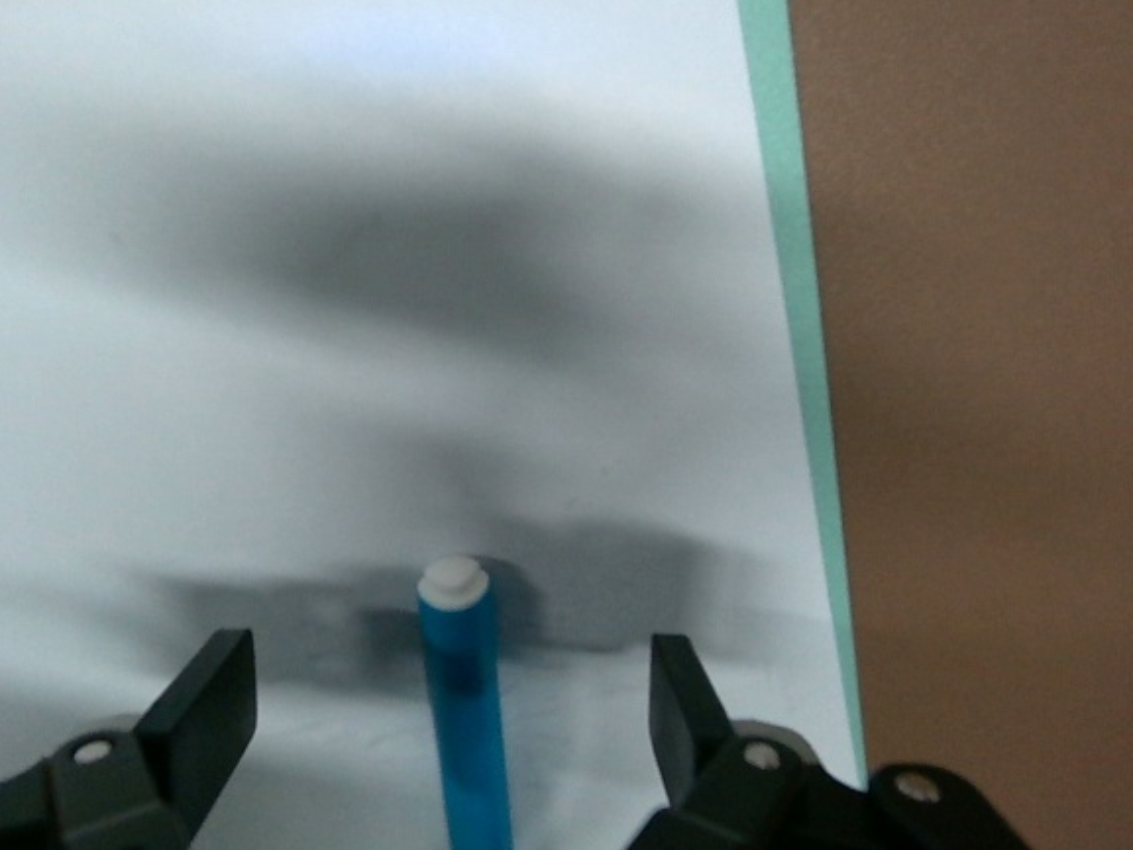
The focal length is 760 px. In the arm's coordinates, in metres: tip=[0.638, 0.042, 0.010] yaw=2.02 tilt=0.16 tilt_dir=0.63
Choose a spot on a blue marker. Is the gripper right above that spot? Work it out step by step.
Blue marker: pixel (466, 715)
Going straight down, the gripper lands at: (459, 660)
Error right in the picture ≈ 0.002 m
Error up in the picture ≈ -0.014 m
Picture right, in the arm's axes = (cos(yaw), sin(yaw)) = (cos(2.02), sin(2.02)) = (-0.434, 0.901)
Picture up, in the arm's axes = (-sin(yaw), cos(yaw)) = (-0.901, -0.434)
Move = error right · picture right + error up · picture up = 0.002 · (-0.434, 0.901) + (-0.014) · (-0.901, -0.434) = (0.012, 0.008) m
Target = tip + move = (0.638, 0.042) + (0.012, 0.008) = (0.650, 0.050) m
Length of the move = √(0.012² + 0.008²) = 0.014 m
Lined up (within 0.02 m)? 0.014 < 0.02, so yes
